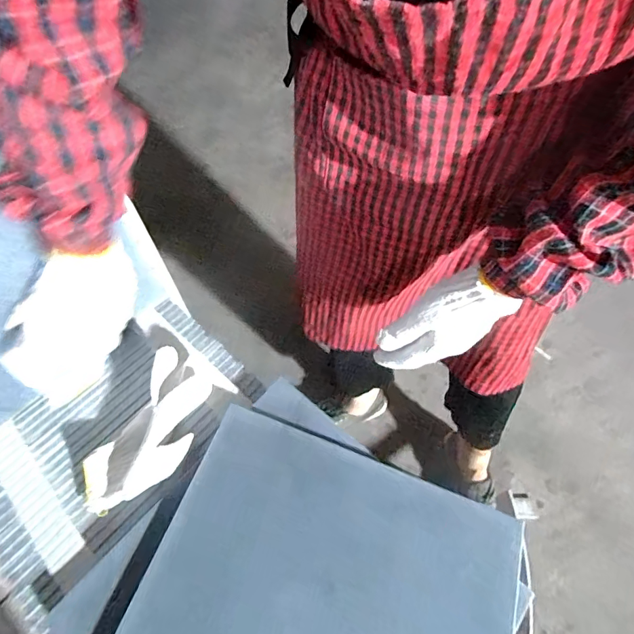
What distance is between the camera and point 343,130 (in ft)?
1.24

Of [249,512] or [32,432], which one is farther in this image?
[32,432]

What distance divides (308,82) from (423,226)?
0.18 meters

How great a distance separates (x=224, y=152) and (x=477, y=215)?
164.5 centimetres

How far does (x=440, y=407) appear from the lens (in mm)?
984

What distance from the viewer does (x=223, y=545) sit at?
16.04 inches

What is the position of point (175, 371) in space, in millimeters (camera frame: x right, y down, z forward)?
(-162, 60, 479)

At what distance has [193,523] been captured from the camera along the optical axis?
41.0cm

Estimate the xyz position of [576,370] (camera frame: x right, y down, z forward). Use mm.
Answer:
(617, 123, 1074)

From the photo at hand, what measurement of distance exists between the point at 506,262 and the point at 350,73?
0.19 meters

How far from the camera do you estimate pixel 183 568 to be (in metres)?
0.39

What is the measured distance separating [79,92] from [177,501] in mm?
361

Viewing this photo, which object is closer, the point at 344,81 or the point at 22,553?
the point at 344,81

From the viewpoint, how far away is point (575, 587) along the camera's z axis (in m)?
0.85

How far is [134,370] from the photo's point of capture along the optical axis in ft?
1.70

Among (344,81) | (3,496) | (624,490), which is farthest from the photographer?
(624,490)

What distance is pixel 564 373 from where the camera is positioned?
1080 millimetres

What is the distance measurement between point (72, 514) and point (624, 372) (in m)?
1.32

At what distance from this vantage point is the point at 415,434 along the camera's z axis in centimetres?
97.5

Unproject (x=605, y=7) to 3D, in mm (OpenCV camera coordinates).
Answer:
(120, -130, 180)

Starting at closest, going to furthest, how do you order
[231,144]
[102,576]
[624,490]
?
[102,576], [624,490], [231,144]

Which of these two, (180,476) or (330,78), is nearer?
(330,78)

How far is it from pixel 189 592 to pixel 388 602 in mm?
173
